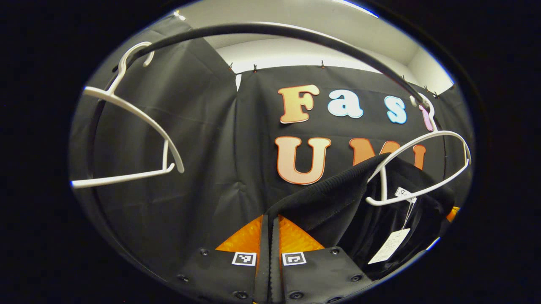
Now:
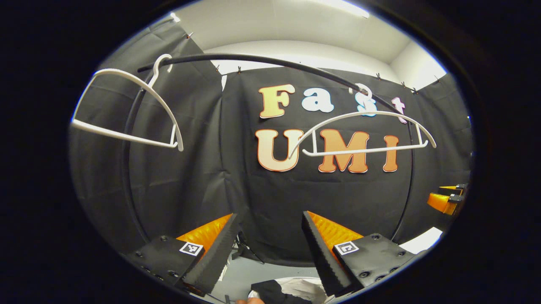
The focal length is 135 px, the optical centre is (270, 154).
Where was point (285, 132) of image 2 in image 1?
[310, 141]
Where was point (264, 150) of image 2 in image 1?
[285, 160]
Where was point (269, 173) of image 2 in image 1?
[290, 185]
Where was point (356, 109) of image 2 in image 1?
[386, 116]
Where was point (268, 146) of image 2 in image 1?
[290, 156]
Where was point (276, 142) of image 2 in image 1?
[299, 152]
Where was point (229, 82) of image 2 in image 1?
[244, 82]
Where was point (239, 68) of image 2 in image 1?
[255, 66]
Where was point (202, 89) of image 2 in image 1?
[214, 89]
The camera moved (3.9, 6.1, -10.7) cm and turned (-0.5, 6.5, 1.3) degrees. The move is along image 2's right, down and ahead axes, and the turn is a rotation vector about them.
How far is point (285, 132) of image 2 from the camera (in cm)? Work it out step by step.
Same point in image 1: (310, 141)
Lens distortion: small
Without the rotation = (310, 141) rotated by (0.5, -6.5, -1.3) degrees = (294, 139)
Parallax in x = 294 - 285 = 9 px, too small to triangulate
Depth by eye ~ 84.6 cm
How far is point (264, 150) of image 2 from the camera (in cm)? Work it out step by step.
Same point in image 1: (285, 160)
Lens distortion: small
Without the rotation = (285, 160) rotated by (0.5, -6.5, -1.3) degrees = (270, 159)
Parallax in y = 159 - 150 = 9 px, too small to triangulate
Depth by eye ~ 87.6 cm
